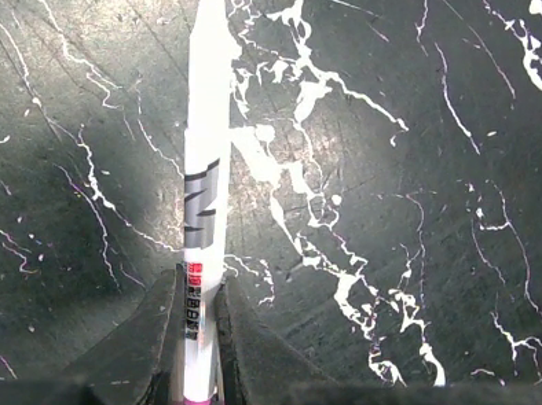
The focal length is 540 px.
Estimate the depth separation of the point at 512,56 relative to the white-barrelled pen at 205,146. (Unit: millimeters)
About 139 mm

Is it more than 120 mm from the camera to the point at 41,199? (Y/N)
Y

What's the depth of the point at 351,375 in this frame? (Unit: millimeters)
About 253 mm

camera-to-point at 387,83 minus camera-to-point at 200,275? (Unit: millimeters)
About 106 mm

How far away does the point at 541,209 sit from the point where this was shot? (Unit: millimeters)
About 272 mm

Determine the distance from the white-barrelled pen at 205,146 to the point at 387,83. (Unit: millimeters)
About 141 mm

